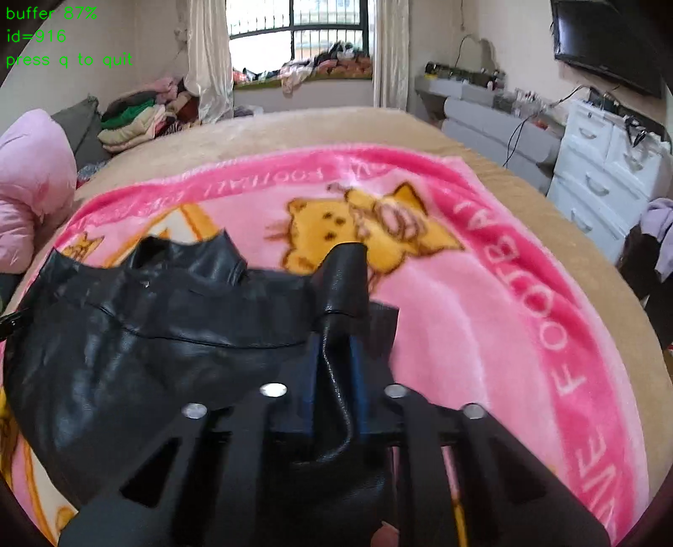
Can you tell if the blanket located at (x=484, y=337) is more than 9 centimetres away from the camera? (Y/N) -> Y
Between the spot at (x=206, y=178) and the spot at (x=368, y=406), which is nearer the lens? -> The spot at (x=368, y=406)
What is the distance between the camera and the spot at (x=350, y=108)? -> 120.6 centimetres
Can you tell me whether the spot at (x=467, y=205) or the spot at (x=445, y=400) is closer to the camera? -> The spot at (x=445, y=400)
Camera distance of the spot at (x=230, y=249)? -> 24.9 centimetres
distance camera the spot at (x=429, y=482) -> 4.1 centimetres
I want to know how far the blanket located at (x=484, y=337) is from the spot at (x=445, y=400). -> 6.6 centimetres
